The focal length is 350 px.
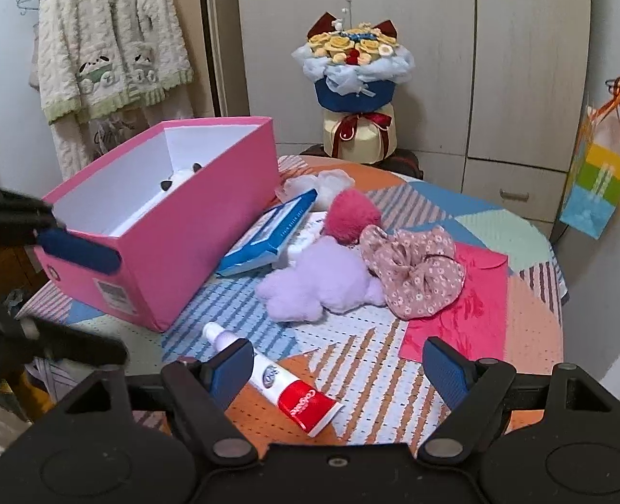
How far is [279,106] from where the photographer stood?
110.0cm

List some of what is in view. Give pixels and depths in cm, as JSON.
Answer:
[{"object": "pink box", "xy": [198, 251], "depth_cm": 35.2}, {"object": "blue packet", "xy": [270, 232], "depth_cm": 35.2}, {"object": "patchwork table", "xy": [515, 232], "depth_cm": 42.0}, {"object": "lilac plush", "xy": [318, 285], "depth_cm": 31.6}, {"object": "toothpaste tube", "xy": [279, 384], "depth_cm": 25.3}, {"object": "floral scrunchie", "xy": [409, 273], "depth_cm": 30.8}]

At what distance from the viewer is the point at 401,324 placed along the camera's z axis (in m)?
0.30

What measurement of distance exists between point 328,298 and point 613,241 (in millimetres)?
698

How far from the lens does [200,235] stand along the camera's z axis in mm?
353

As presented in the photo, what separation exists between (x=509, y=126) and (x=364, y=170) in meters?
0.63

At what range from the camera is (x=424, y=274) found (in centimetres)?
30.6

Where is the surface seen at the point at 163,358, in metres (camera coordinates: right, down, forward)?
(-0.132, 0.093, 0.291)

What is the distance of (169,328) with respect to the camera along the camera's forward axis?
322 mm

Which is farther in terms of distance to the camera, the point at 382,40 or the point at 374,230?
the point at 382,40

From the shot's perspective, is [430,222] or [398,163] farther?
[398,163]

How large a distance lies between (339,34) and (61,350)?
0.86 meters

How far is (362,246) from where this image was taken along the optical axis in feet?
1.16

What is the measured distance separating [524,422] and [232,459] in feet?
0.80

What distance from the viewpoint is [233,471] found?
5.1 centimetres

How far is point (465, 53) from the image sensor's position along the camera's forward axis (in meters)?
0.83

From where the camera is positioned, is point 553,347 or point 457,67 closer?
point 553,347

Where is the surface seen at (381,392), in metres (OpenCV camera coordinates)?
(0.053, 0.105, 0.252)
